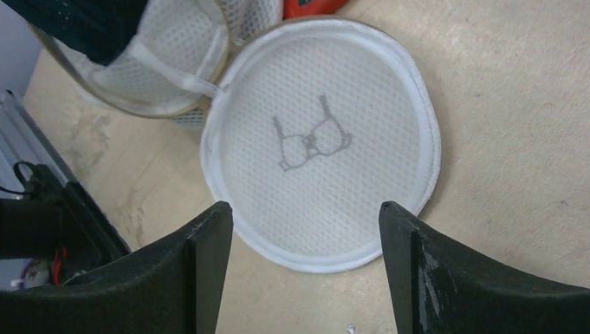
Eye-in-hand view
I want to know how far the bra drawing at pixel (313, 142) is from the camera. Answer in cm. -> 25.6 centimeters.
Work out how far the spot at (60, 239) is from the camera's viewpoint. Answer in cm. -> 41.2 centimeters.
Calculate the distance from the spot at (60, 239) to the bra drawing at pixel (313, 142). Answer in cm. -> 32.3 centimeters.
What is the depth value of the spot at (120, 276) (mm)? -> 78 millimeters.
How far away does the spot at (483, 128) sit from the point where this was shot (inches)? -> 8.1 inches.
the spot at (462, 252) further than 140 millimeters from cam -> No.
